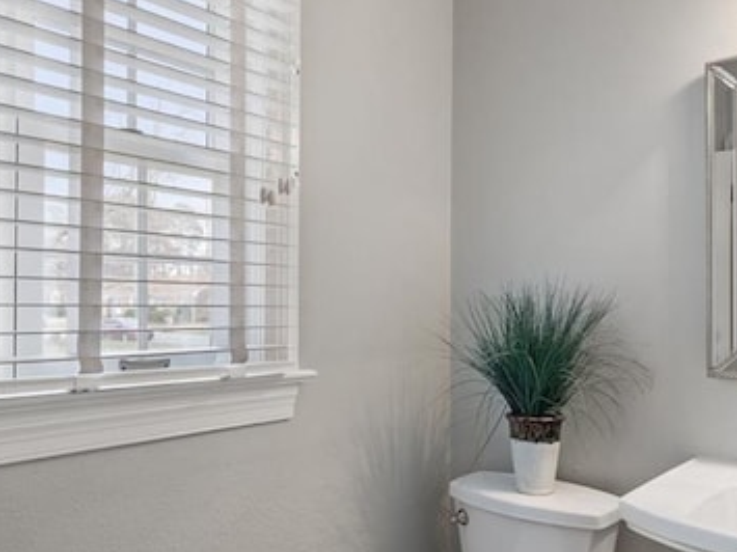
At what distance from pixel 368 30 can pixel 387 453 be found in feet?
3.78

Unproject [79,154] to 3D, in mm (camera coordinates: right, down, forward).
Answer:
(-519, -219, 1247)

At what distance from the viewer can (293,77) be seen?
1.57 meters

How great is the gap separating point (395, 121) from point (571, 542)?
1191mm

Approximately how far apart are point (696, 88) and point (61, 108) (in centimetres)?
135

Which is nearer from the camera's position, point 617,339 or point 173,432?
point 173,432

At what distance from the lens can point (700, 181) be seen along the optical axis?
4.76 ft

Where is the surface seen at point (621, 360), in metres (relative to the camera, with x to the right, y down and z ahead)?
(0.65, 0.22, 1.58)

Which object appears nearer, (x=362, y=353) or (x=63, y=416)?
(x=63, y=416)

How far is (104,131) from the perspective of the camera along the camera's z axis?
4.20ft

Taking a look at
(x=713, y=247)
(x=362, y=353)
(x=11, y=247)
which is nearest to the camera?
(x=11, y=247)

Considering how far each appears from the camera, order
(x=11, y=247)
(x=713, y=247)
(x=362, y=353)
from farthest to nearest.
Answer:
(x=362, y=353), (x=713, y=247), (x=11, y=247)

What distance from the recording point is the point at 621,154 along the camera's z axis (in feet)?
5.25

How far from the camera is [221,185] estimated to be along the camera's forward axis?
146cm

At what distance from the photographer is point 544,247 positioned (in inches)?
68.9

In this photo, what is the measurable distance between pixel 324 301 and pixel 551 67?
2.94 ft

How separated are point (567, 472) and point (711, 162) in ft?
2.87

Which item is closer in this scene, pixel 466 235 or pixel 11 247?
pixel 11 247

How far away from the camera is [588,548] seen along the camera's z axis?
4.52 feet

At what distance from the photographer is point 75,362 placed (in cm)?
122

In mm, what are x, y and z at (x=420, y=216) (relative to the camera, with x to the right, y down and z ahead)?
(159, -172, 1896)

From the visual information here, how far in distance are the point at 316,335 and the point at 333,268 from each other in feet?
0.57

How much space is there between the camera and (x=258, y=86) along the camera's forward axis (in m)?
1.53
